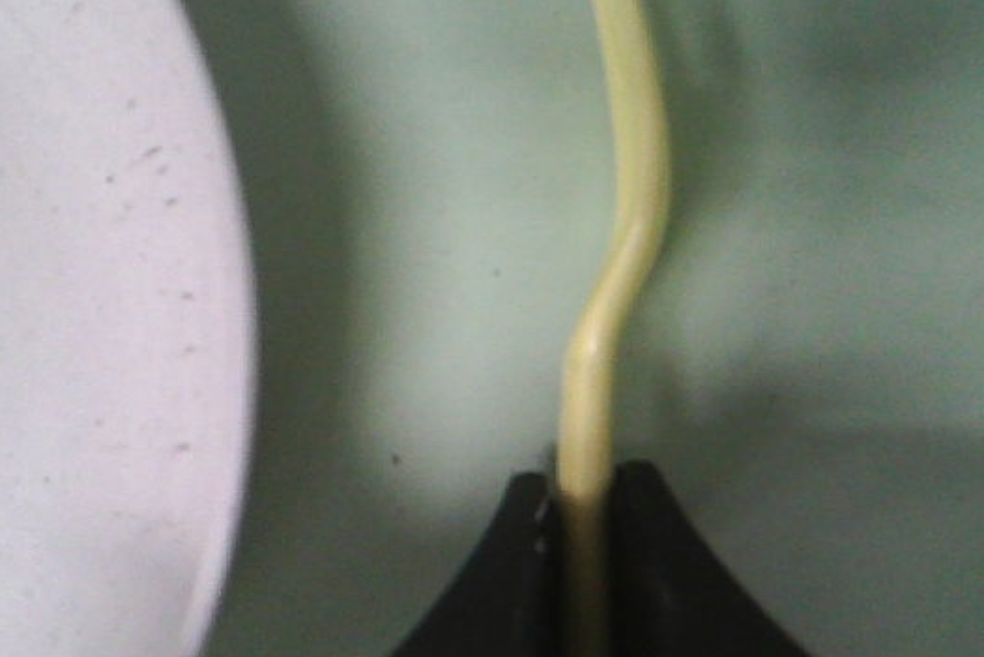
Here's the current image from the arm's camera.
Depth estimate for the plate located at (118, 309), please. [inches] Format: JSON -> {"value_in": 5.1}
What's the sideways correction so the jaws line up with the plate located at (118, 309)? [inches] Format: JSON Count right as positive. -> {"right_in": -2.6}
From the wrist camera's point of view, how high or low is the plate located at (118, 309) relative to the gripper's aim? [inches] Format: JSON Use signs: + is up. -> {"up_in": 0.9}
